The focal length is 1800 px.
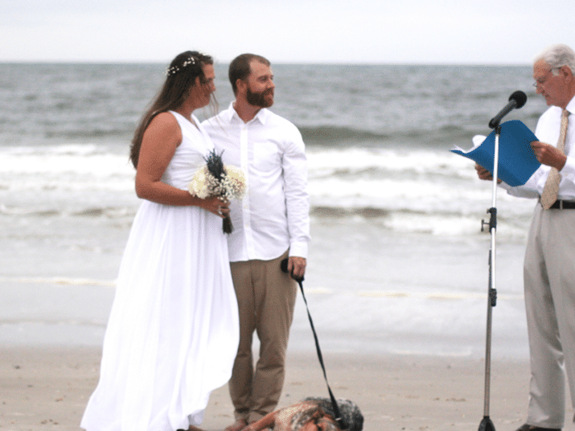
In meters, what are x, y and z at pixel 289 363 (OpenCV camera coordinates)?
(0.01, 1.06, 12.92)

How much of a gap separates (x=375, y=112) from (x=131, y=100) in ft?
37.8

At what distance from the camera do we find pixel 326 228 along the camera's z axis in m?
26.2

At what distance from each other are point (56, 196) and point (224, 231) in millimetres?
23958

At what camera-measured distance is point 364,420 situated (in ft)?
32.6

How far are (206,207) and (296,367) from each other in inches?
176

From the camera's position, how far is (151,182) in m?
8.41

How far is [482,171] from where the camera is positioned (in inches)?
336

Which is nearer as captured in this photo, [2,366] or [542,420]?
[542,420]

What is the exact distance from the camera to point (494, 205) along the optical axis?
25.6 ft

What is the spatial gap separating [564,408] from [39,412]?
313 centimetres

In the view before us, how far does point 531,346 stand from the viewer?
28.4 ft

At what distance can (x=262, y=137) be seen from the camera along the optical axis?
8.95m

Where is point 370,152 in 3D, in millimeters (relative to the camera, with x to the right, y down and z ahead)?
(2062, -1572, 44848)

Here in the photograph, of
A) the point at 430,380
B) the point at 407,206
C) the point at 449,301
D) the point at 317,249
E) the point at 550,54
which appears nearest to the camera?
the point at 550,54

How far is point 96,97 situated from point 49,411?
58.1 metres

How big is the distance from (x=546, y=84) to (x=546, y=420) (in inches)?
64.2

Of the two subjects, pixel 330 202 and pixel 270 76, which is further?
pixel 330 202

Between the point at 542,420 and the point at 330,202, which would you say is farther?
the point at 330,202

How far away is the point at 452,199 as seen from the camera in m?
32.1

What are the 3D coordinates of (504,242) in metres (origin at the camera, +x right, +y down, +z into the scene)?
(2.84, 0.35, 23.52)

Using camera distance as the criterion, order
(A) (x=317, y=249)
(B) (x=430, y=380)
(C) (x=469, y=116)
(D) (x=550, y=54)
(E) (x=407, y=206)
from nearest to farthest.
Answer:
(D) (x=550, y=54)
(B) (x=430, y=380)
(A) (x=317, y=249)
(E) (x=407, y=206)
(C) (x=469, y=116)

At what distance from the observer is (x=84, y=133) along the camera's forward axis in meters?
50.9
